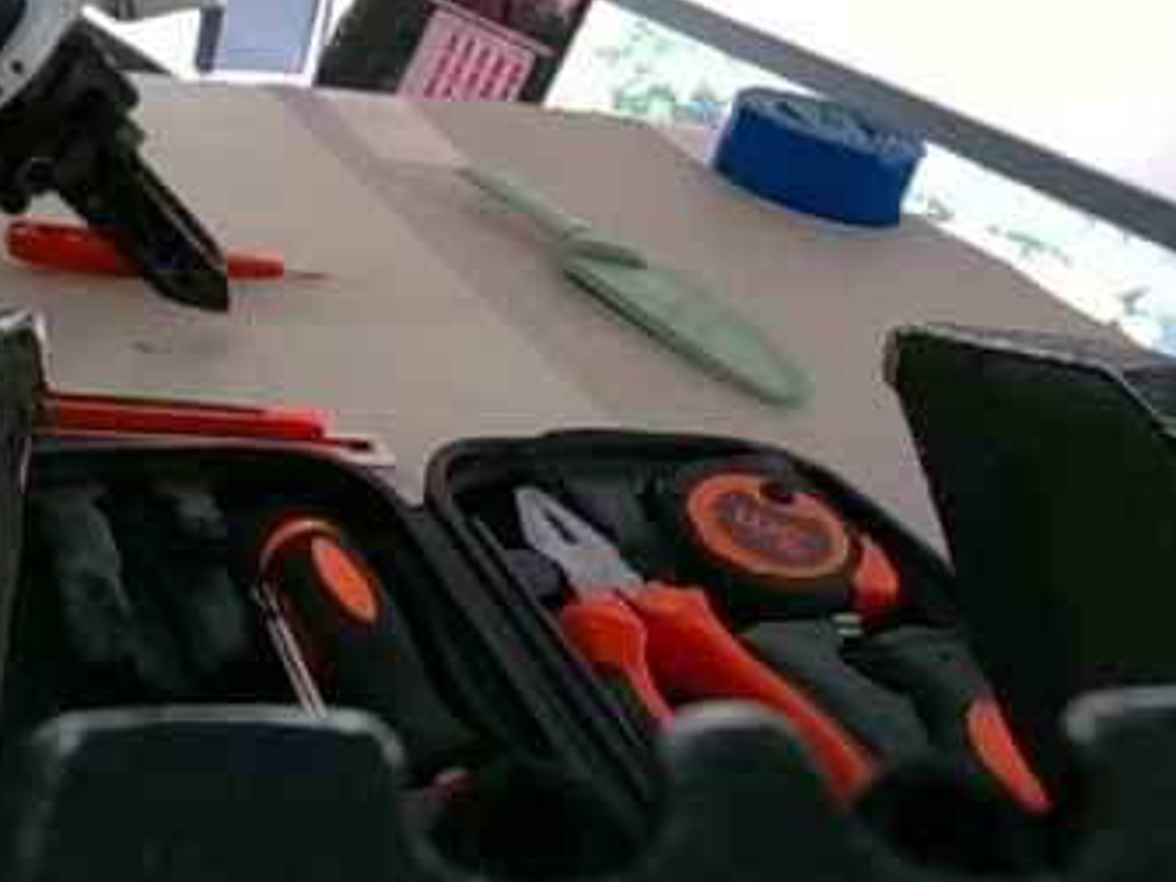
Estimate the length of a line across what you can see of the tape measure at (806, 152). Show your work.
Actual size ≈ 10.8 cm
Endpoints: (730, 123), (909, 192)
Size in the image = √((909 - 730)² + (192 - 123)²) = 192 px
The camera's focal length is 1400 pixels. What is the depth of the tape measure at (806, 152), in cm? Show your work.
Distance = focal length × actual size / size in the image = 1400 × 10.8 / 192 = 78.8 cm
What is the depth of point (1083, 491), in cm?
7.8
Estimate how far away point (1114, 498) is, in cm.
7.5
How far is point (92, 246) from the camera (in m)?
0.487
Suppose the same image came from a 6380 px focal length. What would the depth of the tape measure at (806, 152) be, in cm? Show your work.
Distance = focal length × actual size / size in the image = 6380 × 10.8 / 192 = 358.9 cm
